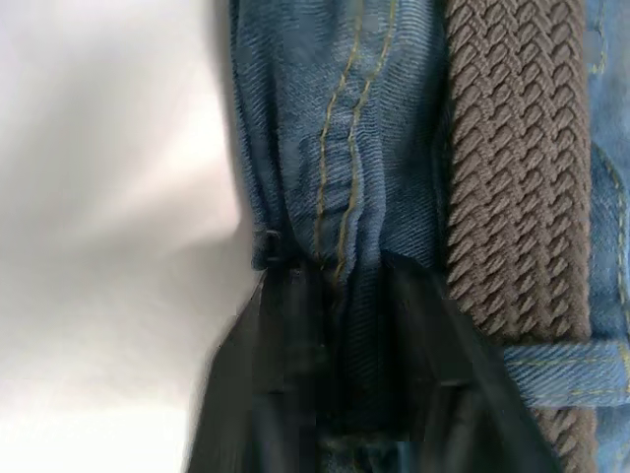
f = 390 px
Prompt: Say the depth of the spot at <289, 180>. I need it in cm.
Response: Around 9 centimetres.

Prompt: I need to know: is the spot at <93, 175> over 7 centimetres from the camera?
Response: yes

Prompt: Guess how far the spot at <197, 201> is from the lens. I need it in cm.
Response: Close to 10 centimetres.

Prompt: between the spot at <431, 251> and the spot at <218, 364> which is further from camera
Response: I'd go with the spot at <431, 251>.

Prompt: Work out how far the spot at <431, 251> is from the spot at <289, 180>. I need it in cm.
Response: That's roughly 4 centimetres.

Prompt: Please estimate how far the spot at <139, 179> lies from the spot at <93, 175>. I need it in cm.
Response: About 1 centimetre, straight-line.

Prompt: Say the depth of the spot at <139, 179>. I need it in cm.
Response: Around 10 centimetres.

